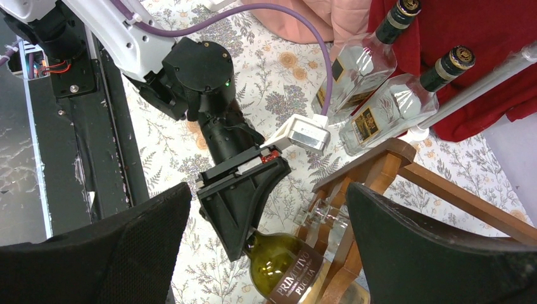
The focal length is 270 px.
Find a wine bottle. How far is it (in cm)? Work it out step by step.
Location: (364, 64)
Endpoints: (350, 38), (388, 76)
Apparent size = √((388 - 350)² + (76 - 38)²) = 54 px
Real size ≈ 7.7 cm
Distance from the camera = focal length × real size / apparent size = 270 × 7.7 / 54 = 38.5 cm
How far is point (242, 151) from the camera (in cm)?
31.2
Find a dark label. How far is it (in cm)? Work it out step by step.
Location: (291, 289)
Endpoints: (286, 271), (309, 287)
Apparent size = √((309 - 286)² + (287 - 271)²) = 28 px
Real size ≈ 2.7 cm
Distance from the camera = focal length × real size / apparent size = 270 × 2.7 / 28 = 26.0 cm
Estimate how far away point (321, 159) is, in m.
0.537
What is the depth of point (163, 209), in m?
0.112
